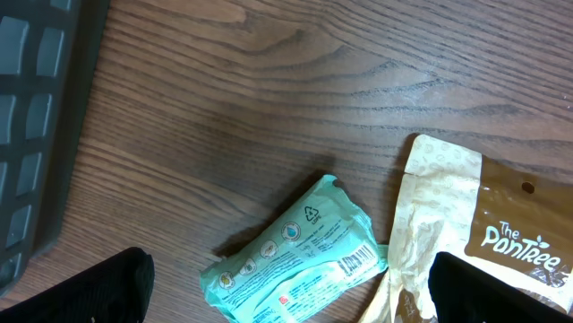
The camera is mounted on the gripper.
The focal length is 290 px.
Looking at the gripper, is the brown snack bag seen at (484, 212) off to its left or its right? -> right
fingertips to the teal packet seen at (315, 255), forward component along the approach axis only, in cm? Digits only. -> 7.7
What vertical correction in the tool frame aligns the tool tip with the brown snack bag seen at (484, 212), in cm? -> 3.0 down
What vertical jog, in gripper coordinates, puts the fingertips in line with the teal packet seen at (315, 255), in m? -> 0.070 down
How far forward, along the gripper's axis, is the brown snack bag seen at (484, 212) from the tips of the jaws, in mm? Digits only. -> 71
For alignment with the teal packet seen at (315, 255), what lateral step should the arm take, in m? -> 0.019 right
